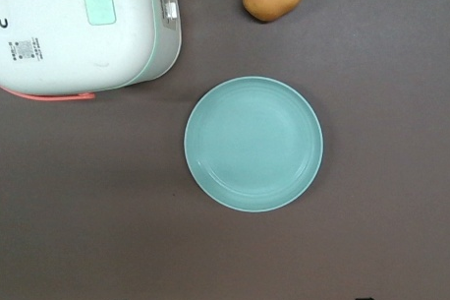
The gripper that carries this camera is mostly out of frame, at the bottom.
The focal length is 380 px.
How far forward is the green plate at [253, 139], measured from the fingertips along where the gripper points? (Unit: centimeters) Format: JSON Answer: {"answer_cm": 40.5}
Are you pointing at the green plate at [253, 139] closely enough that the miss is under 1.9 centimetres? Format: JSON Answer: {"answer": false}
